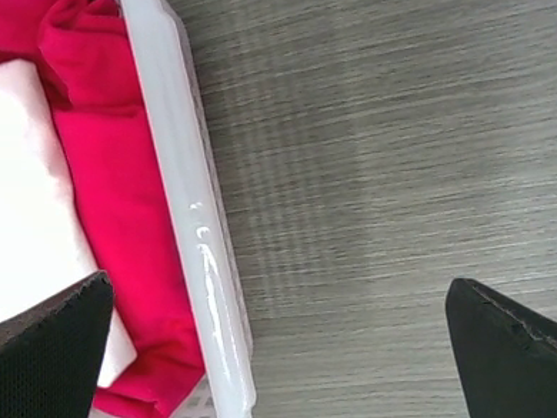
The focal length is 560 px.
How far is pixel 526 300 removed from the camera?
268 mm

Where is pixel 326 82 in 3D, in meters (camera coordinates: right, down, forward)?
(0.024, -0.063, 0.277)

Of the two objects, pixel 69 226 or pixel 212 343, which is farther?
pixel 69 226

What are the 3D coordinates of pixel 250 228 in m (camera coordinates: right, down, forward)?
(-0.015, 0.011, 0.304)

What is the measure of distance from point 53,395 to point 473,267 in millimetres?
215

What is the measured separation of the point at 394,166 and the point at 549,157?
0.071 meters

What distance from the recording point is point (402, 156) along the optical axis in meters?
0.273

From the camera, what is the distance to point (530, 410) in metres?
0.098

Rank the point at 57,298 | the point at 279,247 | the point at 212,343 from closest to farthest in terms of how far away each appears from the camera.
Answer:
the point at 57,298 < the point at 212,343 < the point at 279,247

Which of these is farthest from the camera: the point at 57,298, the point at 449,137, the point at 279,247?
the point at 279,247

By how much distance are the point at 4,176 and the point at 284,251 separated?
14.1 cm

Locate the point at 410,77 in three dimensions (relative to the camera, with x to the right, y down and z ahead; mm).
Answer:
(63, -62, 265)

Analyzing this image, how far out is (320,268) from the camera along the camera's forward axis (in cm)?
29.7

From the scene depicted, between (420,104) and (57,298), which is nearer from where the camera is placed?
(57,298)

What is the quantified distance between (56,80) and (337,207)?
15.0 centimetres

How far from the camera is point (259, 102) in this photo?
0.289 metres

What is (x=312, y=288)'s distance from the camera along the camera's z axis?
300 millimetres

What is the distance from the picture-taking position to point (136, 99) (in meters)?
0.258

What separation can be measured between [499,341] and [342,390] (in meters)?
0.206

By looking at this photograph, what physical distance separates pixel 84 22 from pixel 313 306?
177 mm

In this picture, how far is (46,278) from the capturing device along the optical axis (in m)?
0.270

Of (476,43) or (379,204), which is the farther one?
(379,204)

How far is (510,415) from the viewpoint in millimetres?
108
